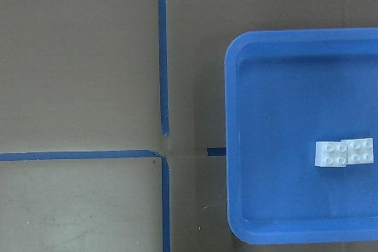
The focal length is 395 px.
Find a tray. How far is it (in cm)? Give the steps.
Position in the image: (290, 96)
Edge pixels: (316, 30), (320, 242)
Apparent size = sqrt((320 - 316)^2 + (242 - 30)^2) = 212 px
Actual size: about 26.4 cm
Distance from the camera = focal length * actual size / apparent size = 395 * 26.4 / 212 = 49.2 cm
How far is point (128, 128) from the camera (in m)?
0.52
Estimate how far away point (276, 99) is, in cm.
52.1
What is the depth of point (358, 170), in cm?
52.6
